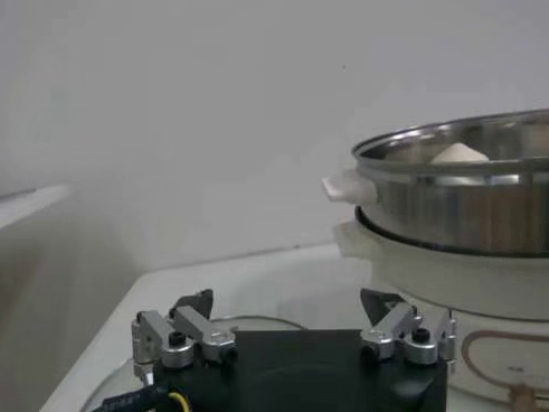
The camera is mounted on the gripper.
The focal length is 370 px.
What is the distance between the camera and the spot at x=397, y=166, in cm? Maybe 30.9 cm.
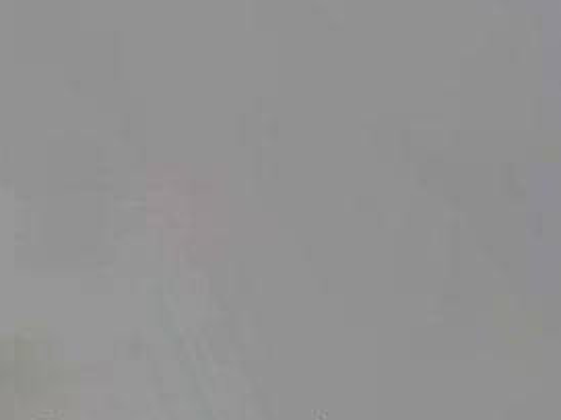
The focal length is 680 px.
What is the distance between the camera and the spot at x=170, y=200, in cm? Maybe 47.4 cm.
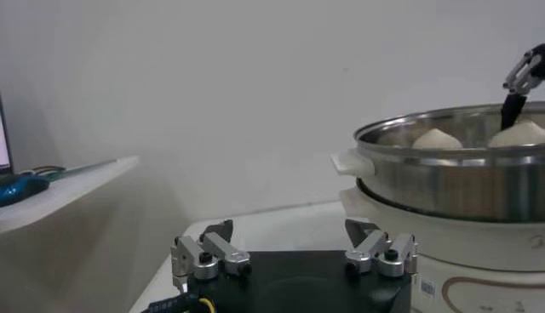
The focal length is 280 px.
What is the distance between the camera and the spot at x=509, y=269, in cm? Maybe 27.1 cm.
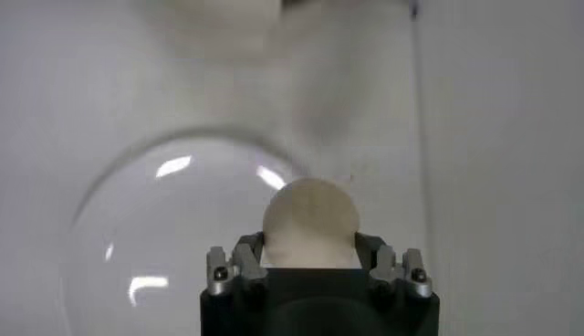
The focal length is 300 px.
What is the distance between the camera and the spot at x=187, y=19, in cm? Maybe 39.1 cm.
